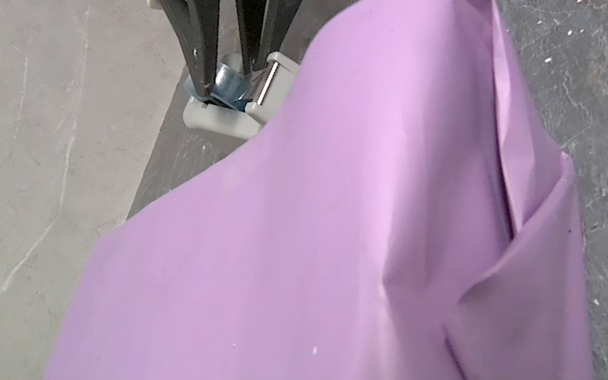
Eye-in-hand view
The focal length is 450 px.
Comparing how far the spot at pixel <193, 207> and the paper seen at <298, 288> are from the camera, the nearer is the paper seen at <298, 288>.
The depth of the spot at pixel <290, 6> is 267 mm.
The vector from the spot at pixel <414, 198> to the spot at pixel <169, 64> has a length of 643 mm.
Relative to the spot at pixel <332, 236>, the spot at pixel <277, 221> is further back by 31 mm.
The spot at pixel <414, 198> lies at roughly 76 mm from the camera.
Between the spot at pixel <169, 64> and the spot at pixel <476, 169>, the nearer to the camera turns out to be the spot at pixel <476, 169>.
